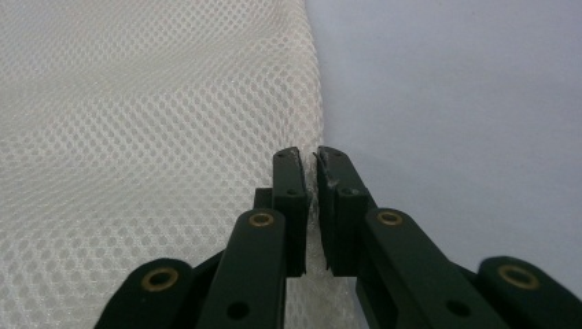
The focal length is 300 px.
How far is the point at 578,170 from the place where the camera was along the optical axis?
12.0 cm

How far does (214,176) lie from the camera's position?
0.120 meters

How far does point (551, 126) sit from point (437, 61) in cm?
5.7

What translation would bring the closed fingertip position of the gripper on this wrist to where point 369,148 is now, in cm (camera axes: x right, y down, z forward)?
(2.8, -1.4, 2.8)

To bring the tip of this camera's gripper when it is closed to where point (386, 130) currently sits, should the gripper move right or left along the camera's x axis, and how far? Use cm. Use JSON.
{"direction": "right", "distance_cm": 3.7}

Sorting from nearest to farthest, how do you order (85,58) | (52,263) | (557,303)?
1. (557,303)
2. (52,263)
3. (85,58)

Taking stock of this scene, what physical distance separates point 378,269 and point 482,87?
12.2 centimetres

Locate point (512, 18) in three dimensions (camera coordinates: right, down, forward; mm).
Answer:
(113, -74, 151)

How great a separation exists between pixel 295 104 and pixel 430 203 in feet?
0.226

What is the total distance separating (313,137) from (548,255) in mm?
96

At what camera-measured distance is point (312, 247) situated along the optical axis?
0.322 feet

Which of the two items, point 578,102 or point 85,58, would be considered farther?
point 85,58

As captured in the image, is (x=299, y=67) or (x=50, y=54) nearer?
(x=299, y=67)

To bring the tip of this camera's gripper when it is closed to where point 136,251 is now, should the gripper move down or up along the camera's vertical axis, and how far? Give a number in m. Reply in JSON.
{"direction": "down", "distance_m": 0.023}

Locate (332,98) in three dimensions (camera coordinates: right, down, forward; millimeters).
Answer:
(22, -34, 155)

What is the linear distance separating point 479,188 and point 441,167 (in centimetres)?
1.7

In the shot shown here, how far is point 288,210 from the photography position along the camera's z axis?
7.7 centimetres

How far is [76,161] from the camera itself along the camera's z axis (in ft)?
0.433

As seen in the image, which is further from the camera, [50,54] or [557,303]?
[50,54]

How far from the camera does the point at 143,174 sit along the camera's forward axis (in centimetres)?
12.5

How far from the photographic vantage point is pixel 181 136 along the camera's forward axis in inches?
5.08

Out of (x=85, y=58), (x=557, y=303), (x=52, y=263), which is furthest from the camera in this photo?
(x=85, y=58)

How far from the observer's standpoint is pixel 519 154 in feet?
0.412

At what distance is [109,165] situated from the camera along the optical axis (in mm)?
129

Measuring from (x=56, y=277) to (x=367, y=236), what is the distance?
0.321 feet

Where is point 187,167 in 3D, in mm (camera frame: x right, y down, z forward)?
(-43, 2, 124)

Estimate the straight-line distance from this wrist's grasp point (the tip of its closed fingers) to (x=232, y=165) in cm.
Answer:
3.4
